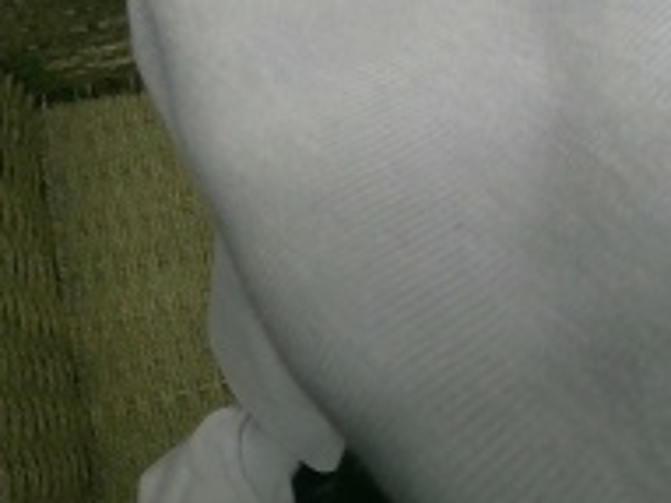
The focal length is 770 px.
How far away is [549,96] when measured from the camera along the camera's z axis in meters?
0.07

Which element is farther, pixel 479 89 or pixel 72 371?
pixel 72 371

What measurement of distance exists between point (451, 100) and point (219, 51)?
23mm

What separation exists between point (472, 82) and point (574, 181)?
0.01 m

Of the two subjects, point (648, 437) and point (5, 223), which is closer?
point (648, 437)

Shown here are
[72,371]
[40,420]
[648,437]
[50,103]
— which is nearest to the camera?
[648,437]

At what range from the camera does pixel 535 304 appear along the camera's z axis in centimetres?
6.1

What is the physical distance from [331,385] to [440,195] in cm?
1.9

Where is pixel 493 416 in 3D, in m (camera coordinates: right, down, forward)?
(0.013, 0.013, 0.060)

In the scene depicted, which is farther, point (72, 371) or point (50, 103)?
point (50, 103)

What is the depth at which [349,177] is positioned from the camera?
68 mm

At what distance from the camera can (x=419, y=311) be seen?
63mm

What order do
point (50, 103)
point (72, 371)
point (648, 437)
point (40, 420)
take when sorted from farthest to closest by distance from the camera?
point (50, 103), point (72, 371), point (40, 420), point (648, 437)

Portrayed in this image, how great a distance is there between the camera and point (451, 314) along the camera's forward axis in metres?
0.06

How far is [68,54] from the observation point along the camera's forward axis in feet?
1.43

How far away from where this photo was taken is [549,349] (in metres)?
0.06

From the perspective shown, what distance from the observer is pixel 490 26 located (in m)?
0.07

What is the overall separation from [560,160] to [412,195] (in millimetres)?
13

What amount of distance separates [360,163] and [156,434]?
388 mm

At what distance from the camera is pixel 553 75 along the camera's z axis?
67mm

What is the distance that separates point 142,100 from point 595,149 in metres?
0.43

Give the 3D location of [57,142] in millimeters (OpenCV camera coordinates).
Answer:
(-153, -62, 467)

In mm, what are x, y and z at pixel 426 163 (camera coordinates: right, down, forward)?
(8, -8, 67)
